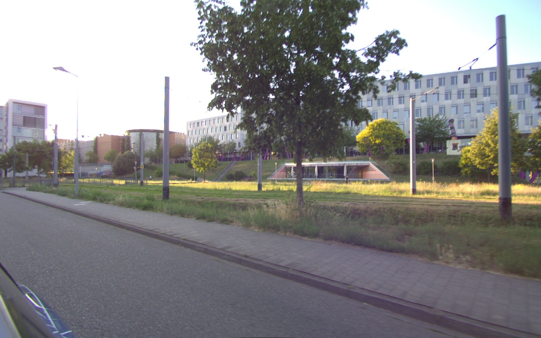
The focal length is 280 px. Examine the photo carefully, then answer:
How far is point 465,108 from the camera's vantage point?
70.9 metres

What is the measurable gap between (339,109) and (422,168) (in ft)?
176

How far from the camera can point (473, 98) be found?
229ft

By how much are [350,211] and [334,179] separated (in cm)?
5162

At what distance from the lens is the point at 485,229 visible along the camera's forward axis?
737cm

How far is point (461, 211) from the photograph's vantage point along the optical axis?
957 centimetres

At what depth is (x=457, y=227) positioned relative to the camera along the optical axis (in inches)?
315

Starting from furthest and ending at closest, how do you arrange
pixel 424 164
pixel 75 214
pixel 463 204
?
pixel 424 164
pixel 463 204
pixel 75 214

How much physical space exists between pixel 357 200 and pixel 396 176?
4601 cm

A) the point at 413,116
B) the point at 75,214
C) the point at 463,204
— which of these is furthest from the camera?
the point at 413,116

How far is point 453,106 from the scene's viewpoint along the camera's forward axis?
7180 cm

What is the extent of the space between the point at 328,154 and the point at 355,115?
4.19ft

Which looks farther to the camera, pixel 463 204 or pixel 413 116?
pixel 413 116

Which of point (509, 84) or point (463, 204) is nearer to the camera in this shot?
point (509, 84)

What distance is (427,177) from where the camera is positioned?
5144cm

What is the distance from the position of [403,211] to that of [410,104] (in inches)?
435

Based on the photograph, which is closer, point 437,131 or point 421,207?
point 421,207

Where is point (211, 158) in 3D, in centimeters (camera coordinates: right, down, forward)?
(-1242, -219, 6345)

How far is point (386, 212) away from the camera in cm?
997

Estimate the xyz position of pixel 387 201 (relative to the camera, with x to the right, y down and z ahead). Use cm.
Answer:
(562, 149, 1298)

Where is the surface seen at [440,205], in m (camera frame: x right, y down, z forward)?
(6.81, 1.43, 10.98)

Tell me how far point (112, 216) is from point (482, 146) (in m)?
37.9

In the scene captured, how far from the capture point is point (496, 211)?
31.0 feet
